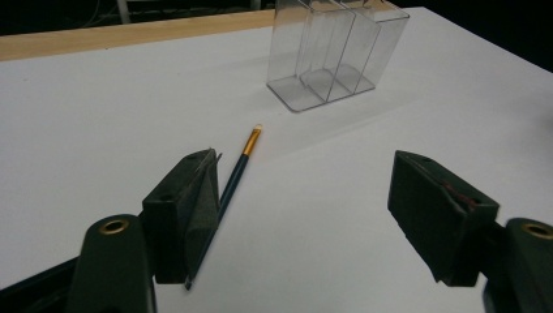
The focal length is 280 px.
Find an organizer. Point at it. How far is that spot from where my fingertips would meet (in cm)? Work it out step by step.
Where the fingertips would meet: pixel (300, 175), depth ≈ 11.4 cm
Organizer: pixel (334, 35), depth ≈ 24.0 cm
Forward = object depth − fingertip depth = 24.0 − 11.4 = 12.6 cm
Right of the fingertips ≈ 3.9 cm
Down from the fingertips ≈ -11.0 cm
Distance = √(forward² + right² + down²) = √(12.6² + 3.9² + (-11.0)²) = 17.2 cm
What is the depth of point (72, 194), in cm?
19.2
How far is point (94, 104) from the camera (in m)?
0.256
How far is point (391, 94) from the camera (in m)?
0.341
